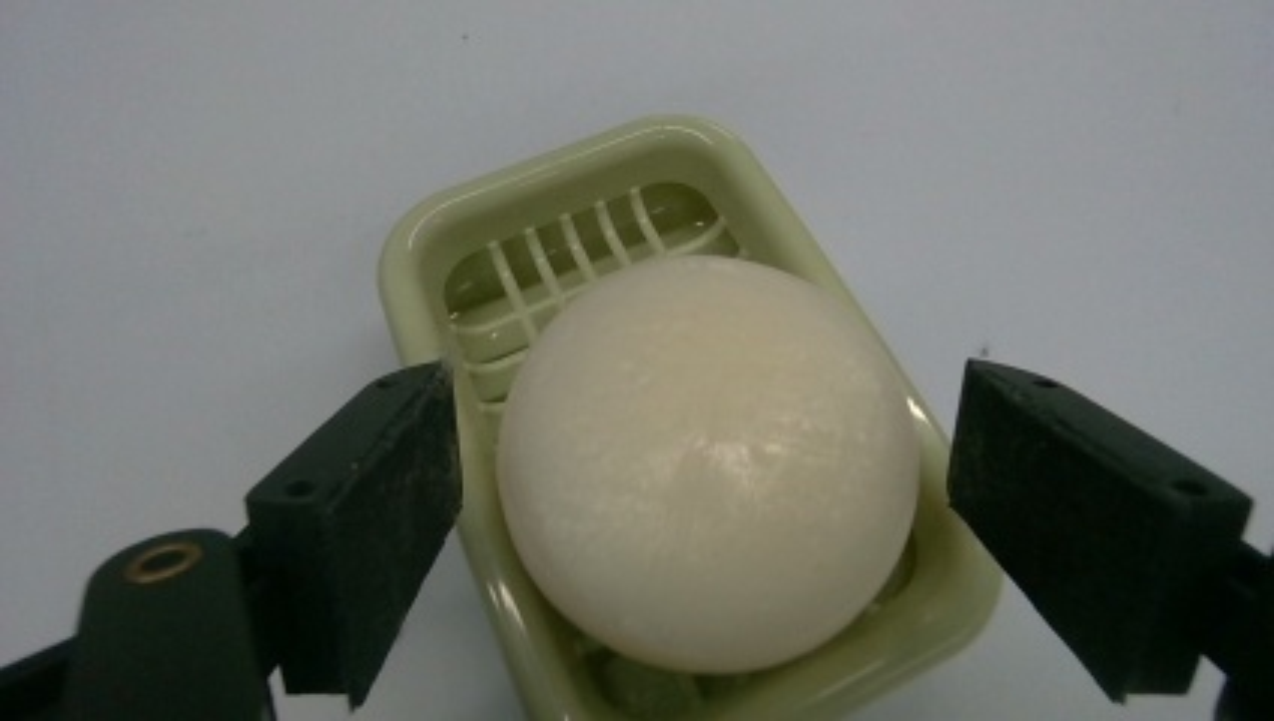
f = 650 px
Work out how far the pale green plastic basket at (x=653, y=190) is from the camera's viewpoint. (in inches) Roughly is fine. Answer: It's about 6 in away.
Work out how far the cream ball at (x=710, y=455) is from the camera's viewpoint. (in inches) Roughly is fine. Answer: It's about 4 in away.
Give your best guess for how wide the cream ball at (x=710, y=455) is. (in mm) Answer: 64 mm, roughly.
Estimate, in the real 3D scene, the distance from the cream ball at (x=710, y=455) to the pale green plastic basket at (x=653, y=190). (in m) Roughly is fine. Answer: Best guess: 0.08 m.
